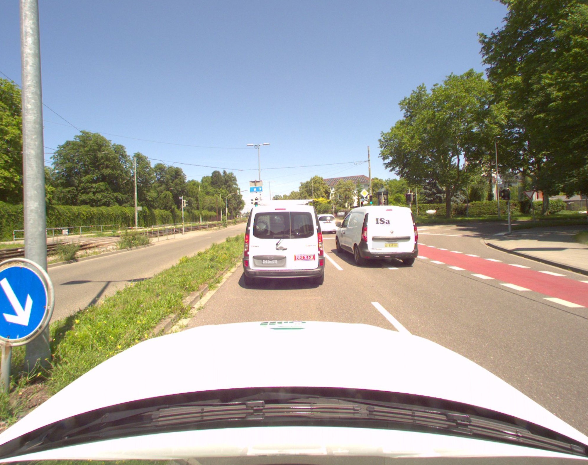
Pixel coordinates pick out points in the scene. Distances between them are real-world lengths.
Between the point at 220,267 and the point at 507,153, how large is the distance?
45.7m

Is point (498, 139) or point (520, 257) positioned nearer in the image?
point (520, 257)

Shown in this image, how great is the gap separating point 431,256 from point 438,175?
1452 inches

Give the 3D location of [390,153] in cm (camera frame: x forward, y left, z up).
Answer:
(4086, -1361, 1119)

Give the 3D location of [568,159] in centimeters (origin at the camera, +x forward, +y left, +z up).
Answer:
(1622, -1494, 399)

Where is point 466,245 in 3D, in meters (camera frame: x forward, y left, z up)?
(13.56, -7.81, -0.57)

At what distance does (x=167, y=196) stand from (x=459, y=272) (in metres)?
55.7

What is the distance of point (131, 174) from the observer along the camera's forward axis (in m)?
40.5

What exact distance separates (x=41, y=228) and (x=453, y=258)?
31.5m

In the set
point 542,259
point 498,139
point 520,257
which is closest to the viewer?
point 542,259

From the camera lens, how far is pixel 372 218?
321 inches

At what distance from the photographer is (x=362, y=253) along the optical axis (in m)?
8.27

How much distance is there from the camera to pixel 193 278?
618 centimetres

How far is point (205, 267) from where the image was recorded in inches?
281

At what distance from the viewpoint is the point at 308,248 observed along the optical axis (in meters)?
5.81

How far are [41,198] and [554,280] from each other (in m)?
34.0

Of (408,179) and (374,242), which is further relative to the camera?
(408,179)

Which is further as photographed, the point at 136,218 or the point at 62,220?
the point at 136,218

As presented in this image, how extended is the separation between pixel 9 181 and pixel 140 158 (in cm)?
2125

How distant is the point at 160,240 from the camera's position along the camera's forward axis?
19865 mm

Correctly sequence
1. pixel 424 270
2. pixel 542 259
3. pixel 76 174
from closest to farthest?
pixel 424 270, pixel 542 259, pixel 76 174

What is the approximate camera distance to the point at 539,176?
21.9 m

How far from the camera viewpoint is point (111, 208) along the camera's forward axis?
35.9 metres
